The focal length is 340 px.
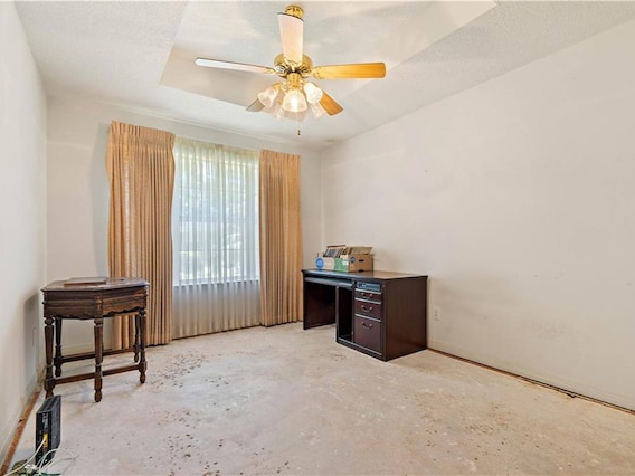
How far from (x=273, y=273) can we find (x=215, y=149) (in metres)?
1.68

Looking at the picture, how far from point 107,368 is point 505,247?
11.5 ft

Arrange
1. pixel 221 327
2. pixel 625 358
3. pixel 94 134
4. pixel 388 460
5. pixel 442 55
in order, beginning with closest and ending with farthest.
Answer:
pixel 388 460
pixel 625 358
pixel 442 55
pixel 94 134
pixel 221 327

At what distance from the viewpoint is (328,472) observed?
5.16ft

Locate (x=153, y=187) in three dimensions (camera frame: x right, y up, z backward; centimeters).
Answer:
(-169, 53, -355)

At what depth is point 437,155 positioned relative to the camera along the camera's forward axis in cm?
333

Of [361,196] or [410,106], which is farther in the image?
[361,196]

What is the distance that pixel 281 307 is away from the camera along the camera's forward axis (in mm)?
4444

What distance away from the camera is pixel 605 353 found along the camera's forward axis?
2206mm

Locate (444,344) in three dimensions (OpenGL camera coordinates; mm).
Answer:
(1234, -1035, -3246)

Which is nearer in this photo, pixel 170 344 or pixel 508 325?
pixel 508 325

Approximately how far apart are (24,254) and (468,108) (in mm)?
3664

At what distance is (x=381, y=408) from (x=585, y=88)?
2591 mm

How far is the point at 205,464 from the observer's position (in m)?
1.65

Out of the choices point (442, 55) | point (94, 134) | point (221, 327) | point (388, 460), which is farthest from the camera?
point (221, 327)

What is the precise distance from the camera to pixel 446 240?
324 cm

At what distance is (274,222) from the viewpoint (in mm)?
4404

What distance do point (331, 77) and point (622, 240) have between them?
2.19 m

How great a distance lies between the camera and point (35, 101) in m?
2.66

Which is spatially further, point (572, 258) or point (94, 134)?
point (94, 134)

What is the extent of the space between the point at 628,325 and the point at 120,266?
4.12 metres

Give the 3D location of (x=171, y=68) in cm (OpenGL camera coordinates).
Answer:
(-128, 149, -301)

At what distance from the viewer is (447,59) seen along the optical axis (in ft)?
8.43
